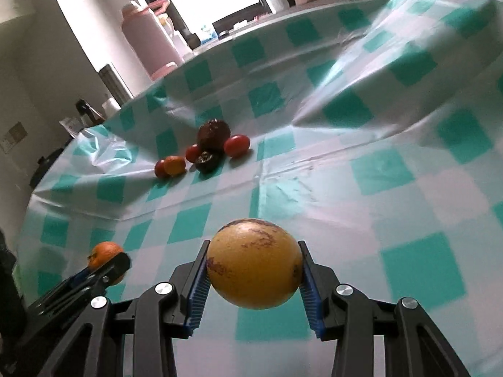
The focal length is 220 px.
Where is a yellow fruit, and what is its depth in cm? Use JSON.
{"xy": [253, 259], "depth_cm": 8.8}
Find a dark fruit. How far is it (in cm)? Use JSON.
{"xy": [213, 133], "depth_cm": 34.6}
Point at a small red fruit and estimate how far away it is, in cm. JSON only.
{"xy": [193, 151], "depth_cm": 38.0}
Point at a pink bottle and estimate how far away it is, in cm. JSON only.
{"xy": [143, 29], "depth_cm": 49.9}
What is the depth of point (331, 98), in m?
0.281
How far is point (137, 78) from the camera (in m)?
0.705
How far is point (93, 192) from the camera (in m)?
0.359
